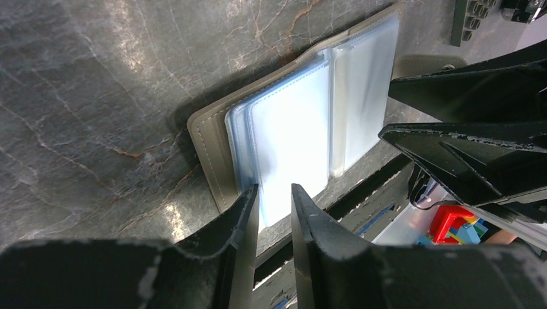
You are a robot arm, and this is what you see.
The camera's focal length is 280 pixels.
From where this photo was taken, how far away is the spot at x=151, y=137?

4.1 inches from the camera.

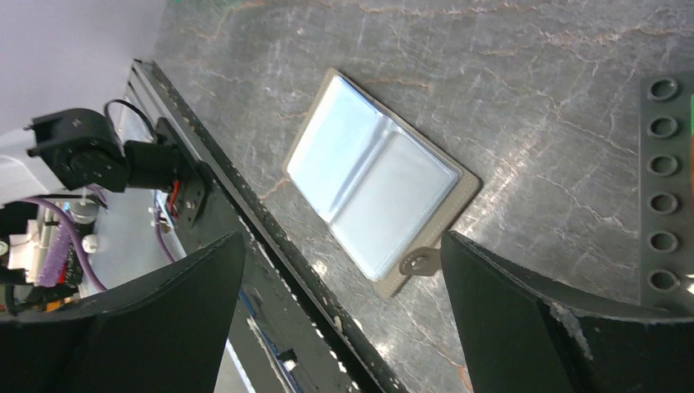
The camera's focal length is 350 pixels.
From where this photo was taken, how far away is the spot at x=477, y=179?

8.2 inches from the camera.

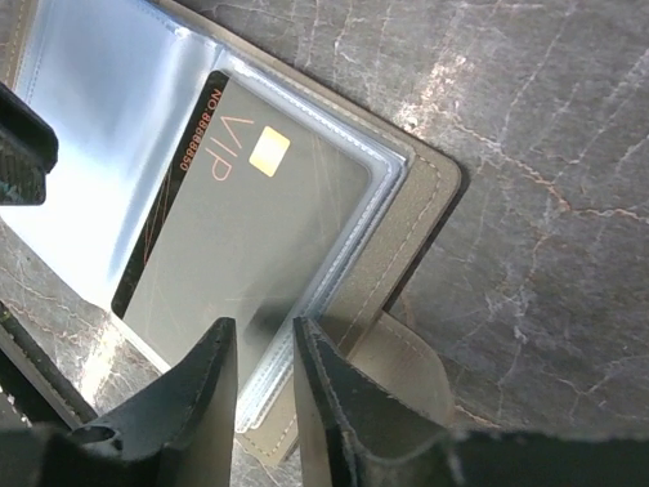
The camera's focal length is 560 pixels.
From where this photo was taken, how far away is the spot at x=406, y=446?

2.7 inches from the camera.

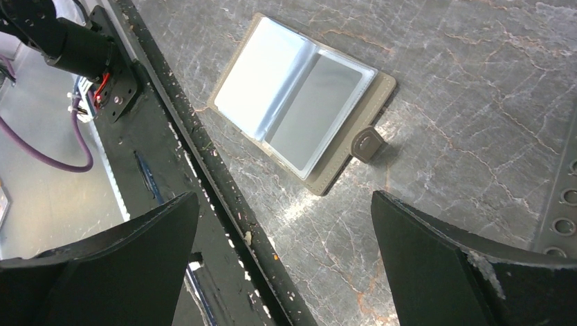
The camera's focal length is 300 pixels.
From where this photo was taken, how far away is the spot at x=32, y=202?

19.6 inches from the camera.

